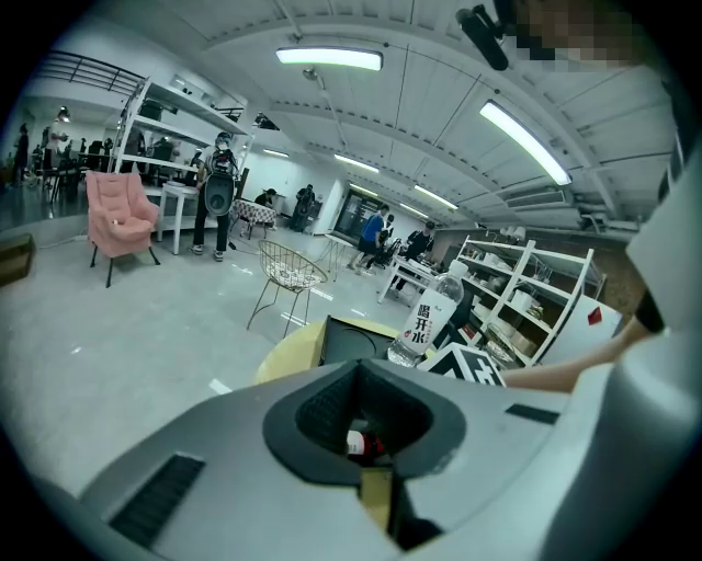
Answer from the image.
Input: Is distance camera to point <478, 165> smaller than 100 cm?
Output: No.
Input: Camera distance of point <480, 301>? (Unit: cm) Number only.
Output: 273.9
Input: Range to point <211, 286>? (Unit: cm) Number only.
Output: 134.0
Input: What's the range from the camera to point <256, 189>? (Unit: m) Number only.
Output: 4.809
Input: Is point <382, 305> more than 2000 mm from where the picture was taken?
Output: Yes.
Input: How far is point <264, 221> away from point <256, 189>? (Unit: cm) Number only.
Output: 299.6
